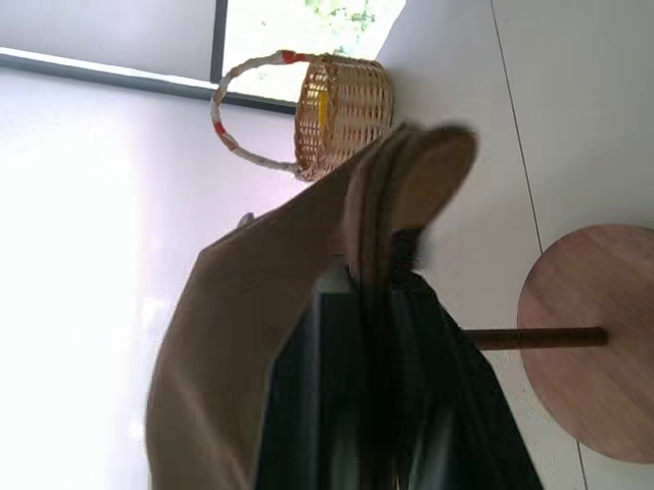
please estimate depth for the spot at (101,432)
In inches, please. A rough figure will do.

28 in

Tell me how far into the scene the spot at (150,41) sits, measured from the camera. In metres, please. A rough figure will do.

0.95 m

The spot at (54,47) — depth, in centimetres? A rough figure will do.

90 cm

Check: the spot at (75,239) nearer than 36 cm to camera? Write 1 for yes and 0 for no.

0

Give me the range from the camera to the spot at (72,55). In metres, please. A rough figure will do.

0.91 m

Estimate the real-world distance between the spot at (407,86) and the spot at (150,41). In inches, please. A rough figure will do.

28 in

